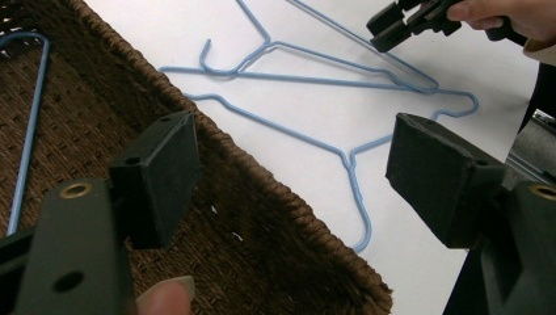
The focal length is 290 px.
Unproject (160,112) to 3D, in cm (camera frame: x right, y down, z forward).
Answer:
(-7.0, -2.7, 17.0)

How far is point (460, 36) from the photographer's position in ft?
1.478

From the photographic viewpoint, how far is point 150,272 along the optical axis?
0.202 m

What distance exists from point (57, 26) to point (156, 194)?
0.782 feet

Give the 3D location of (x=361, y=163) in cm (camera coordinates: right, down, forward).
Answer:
(8.5, 0.6, 29.0)

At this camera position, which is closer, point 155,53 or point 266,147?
point 266,147

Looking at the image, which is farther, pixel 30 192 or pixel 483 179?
pixel 30 192

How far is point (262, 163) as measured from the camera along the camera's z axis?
26.9cm

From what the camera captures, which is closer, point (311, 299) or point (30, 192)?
point (311, 299)

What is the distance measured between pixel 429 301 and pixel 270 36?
0.335m

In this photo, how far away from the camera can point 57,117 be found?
25.3cm

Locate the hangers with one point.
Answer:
[315,141]

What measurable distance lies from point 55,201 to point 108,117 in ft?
0.740

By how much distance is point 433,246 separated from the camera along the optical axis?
10.09 inches

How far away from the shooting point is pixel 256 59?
34.1 cm

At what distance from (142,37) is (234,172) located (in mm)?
273

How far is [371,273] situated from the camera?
4.38 inches

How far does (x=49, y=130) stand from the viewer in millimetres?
246
